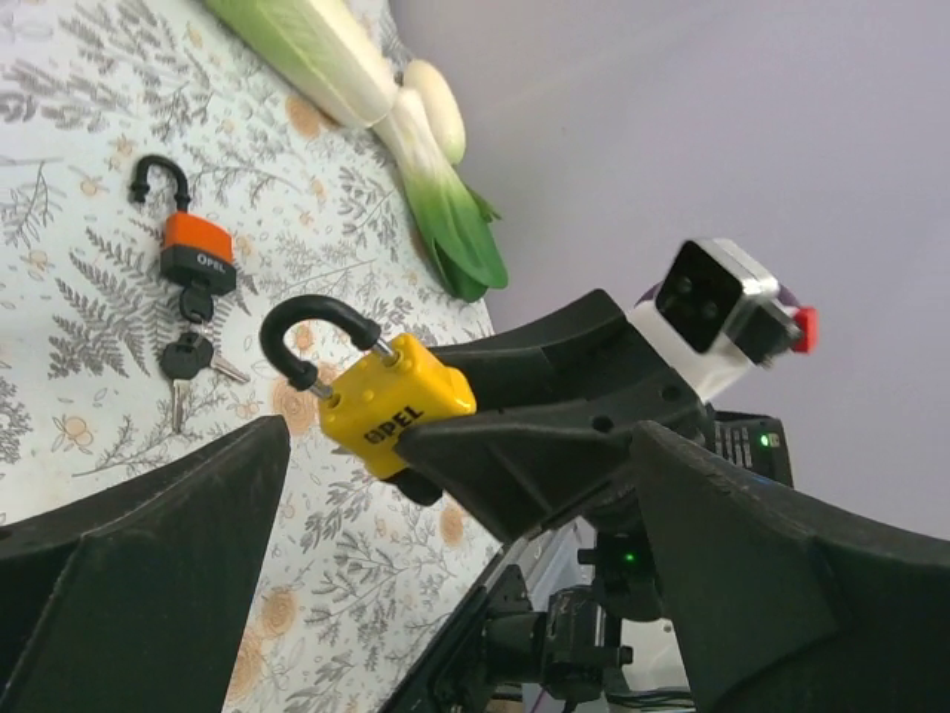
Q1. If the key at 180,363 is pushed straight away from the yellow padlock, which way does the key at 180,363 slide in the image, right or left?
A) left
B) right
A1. A

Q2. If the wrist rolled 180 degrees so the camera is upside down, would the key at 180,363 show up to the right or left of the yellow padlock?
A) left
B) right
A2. B

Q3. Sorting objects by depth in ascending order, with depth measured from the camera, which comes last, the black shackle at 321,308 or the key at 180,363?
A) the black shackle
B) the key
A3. B

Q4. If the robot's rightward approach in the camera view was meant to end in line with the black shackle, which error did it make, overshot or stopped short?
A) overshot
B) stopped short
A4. A

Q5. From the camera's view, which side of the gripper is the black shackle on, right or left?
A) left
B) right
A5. A

